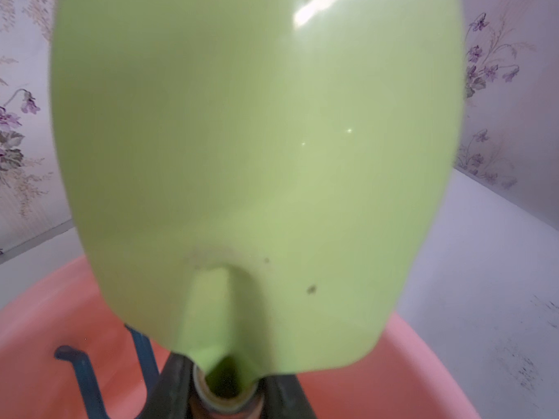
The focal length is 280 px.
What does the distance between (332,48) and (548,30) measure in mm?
632

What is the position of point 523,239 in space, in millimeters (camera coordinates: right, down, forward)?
(347, 38, 478)

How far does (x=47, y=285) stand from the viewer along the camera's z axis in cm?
10.8

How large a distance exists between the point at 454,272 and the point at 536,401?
0.421 feet

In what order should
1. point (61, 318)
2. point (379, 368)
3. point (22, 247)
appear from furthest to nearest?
point (22, 247)
point (379, 368)
point (61, 318)

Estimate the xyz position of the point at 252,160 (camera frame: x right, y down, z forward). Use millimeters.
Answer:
(-5, -8, 49)

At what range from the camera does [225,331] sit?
0.234 ft

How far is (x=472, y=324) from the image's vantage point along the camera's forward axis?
1.216ft

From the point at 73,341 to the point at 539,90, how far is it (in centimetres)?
69.5

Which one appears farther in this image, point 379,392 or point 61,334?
point 379,392

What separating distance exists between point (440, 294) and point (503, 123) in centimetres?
36.7

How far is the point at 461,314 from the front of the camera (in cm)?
37.5

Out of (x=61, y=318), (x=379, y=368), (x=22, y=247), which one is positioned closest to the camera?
(x=61, y=318)

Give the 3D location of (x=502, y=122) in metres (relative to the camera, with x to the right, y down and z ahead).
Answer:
(0.391, -0.150, 0.571)

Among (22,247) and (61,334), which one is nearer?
(61,334)

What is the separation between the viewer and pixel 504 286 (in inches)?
16.35

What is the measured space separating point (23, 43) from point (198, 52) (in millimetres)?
298

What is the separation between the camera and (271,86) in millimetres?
45

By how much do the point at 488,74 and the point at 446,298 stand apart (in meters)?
0.40

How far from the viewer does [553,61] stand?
1.634ft

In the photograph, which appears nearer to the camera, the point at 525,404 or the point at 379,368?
the point at 379,368

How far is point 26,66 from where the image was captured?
0.22 metres

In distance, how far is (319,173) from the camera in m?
0.05
